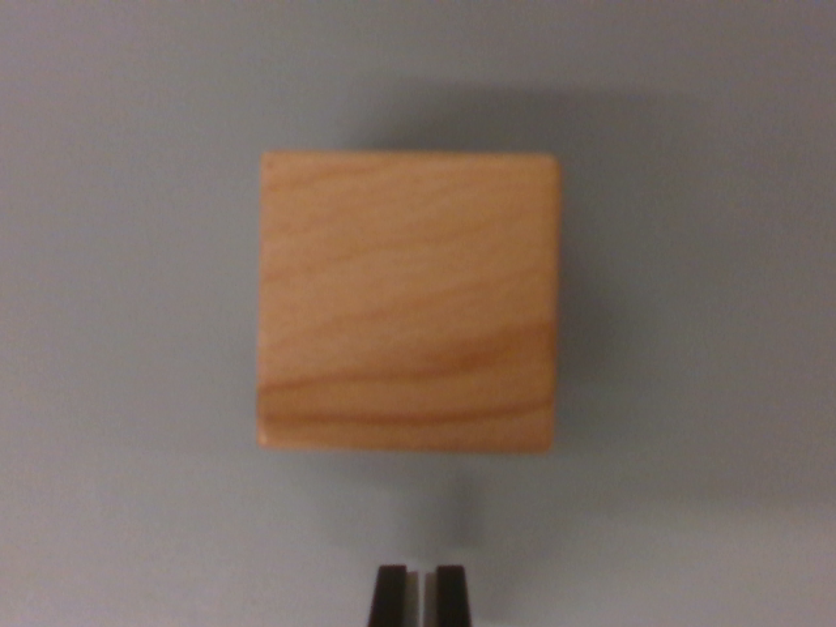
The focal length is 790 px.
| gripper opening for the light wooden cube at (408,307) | 4.3 centimetres. |
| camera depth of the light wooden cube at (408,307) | 11.6 centimetres. |
